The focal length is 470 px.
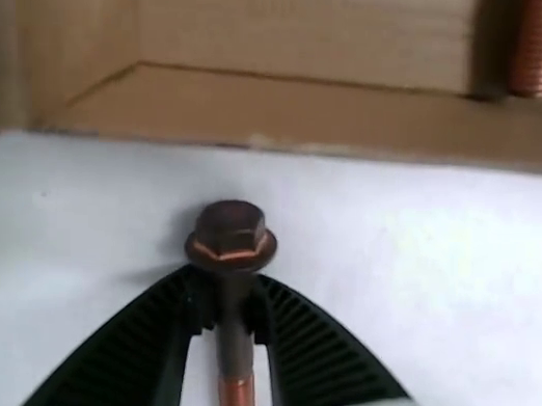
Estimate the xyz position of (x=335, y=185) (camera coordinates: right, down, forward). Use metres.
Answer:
(0.017, -0.005, 0.121)

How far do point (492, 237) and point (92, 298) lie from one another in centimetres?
11.1

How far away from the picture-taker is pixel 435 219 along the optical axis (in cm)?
12.7

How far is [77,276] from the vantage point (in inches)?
4.96

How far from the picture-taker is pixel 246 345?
0.126 m

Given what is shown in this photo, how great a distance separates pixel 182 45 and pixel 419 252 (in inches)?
3.26

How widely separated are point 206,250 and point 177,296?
0.043 feet

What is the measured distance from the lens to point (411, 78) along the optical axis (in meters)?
0.116

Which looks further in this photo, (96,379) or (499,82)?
(499,82)

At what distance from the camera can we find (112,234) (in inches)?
4.83

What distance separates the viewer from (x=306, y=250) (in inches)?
5.07

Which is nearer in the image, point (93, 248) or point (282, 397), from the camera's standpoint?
point (282, 397)

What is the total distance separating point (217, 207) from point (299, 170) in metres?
0.023

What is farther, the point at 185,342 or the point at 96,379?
the point at 185,342

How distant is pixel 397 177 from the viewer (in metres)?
0.122

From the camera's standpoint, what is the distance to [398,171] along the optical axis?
4.80 inches

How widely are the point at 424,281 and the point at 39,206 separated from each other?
106 millimetres

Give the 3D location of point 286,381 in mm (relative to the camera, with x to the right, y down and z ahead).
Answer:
(3, 34, 89)

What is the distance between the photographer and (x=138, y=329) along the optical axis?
0.100 meters

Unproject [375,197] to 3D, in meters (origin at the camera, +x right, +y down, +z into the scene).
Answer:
(0.027, -0.001, 0.123)

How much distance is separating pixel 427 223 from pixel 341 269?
1.02 inches
